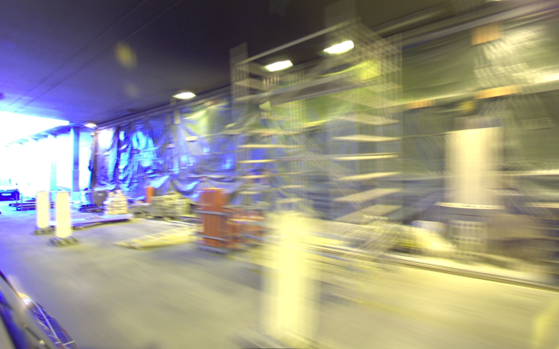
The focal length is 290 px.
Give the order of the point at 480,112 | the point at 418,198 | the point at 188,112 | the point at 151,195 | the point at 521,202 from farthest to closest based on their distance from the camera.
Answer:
the point at 151,195 > the point at 188,112 > the point at 418,198 > the point at 480,112 > the point at 521,202

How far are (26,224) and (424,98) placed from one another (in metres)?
12.9

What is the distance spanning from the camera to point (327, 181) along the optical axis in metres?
7.34

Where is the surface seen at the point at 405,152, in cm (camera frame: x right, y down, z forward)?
(281, -43, 628)

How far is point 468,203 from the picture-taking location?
5226mm

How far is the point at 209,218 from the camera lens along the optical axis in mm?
9340

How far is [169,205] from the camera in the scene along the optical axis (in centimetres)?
1022

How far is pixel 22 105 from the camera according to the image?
1175cm

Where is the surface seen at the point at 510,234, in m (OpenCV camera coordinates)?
(3.95, 0.99, 4.87)

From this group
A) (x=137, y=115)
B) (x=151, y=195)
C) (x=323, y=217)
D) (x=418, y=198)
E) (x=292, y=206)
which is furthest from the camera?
(x=137, y=115)

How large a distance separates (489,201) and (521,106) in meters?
1.69

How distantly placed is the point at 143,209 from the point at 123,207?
3.86 ft

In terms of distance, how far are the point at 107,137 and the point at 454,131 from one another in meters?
16.0

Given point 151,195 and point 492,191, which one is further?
point 151,195

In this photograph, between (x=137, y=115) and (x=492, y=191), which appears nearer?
(x=492, y=191)

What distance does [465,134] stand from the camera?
17.8ft

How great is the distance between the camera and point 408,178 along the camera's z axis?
6126mm

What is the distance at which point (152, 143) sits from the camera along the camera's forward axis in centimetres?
1282

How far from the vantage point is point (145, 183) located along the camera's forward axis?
13.1m

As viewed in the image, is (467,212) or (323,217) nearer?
(467,212)

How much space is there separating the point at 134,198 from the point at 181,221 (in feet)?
15.5

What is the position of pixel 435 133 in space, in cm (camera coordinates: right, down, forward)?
(324, -78, 588)

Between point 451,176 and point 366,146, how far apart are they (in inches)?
71.4
